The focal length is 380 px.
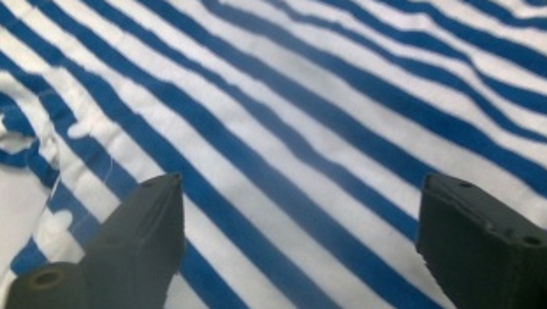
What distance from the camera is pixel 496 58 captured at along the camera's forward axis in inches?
6.16

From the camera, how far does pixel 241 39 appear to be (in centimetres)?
17.9

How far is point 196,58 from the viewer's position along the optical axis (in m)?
0.17

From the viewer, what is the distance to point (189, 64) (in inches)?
6.75

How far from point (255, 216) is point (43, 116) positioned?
10.0 cm

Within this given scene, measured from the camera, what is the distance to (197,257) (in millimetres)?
122

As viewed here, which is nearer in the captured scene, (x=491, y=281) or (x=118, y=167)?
(x=491, y=281)

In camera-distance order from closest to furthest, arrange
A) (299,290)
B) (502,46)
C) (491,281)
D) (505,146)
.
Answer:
(491,281) < (299,290) < (505,146) < (502,46)

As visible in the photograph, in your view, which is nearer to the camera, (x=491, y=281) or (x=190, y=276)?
(x=491, y=281)

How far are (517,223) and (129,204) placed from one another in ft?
0.25

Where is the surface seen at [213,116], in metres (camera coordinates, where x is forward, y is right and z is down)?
(0.154, -0.024, -0.015)

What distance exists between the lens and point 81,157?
0.478 feet

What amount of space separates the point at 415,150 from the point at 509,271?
7.6 centimetres

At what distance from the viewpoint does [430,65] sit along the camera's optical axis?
15.8 centimetres

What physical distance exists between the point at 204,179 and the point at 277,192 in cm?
2.7

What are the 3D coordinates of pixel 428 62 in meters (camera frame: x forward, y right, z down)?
(0.159, 0.063, -0.038)

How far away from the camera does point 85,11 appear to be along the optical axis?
0.20m

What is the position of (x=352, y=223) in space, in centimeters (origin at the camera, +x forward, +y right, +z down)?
(12.4, 2.6, 2.3)

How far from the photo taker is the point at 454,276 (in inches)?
3.13

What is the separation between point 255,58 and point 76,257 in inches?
4.18

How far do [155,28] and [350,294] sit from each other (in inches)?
5.94

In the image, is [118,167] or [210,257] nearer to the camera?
[210,257]

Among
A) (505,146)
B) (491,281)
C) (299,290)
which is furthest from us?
(505,146)
